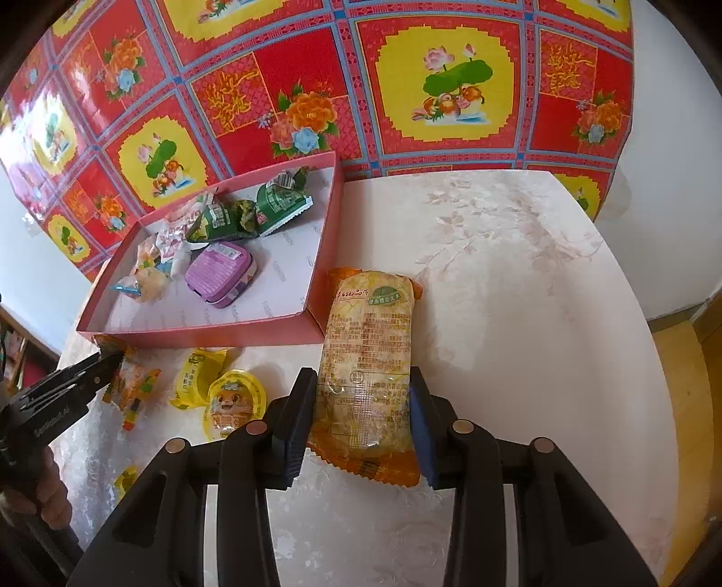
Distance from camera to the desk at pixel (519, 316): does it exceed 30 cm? Nope
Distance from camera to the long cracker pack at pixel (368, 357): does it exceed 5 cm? Yep
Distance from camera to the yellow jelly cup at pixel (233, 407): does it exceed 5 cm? Yep
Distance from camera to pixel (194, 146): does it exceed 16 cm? Yep
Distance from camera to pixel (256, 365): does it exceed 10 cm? Yep
